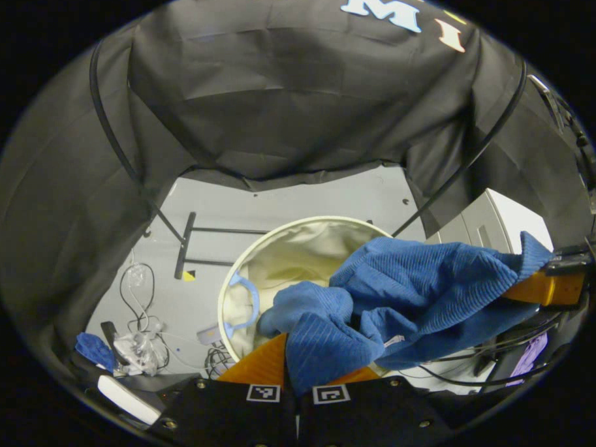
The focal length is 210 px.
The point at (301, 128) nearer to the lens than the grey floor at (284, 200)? Yes
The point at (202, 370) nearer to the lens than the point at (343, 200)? Yes
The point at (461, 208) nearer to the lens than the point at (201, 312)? No
